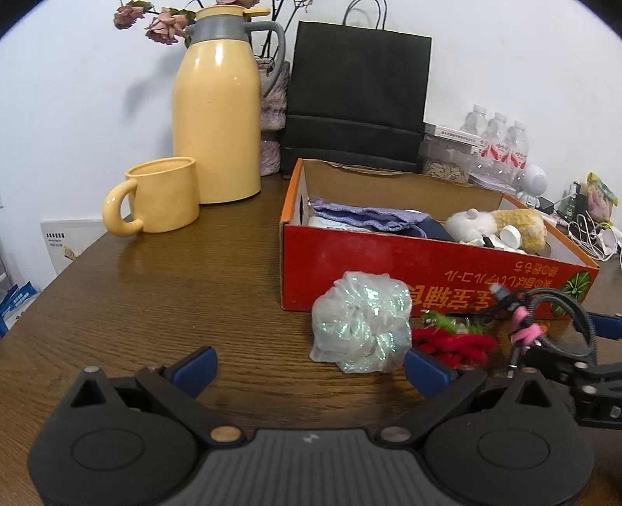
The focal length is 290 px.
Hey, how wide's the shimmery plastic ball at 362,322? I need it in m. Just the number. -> 0.057
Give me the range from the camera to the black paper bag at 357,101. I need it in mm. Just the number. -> 449
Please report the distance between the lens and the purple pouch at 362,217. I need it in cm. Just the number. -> 25.0
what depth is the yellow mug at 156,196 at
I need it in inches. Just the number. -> 11.4
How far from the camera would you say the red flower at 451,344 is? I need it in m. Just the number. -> 0.151
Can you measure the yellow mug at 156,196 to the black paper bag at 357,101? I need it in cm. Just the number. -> 38.3
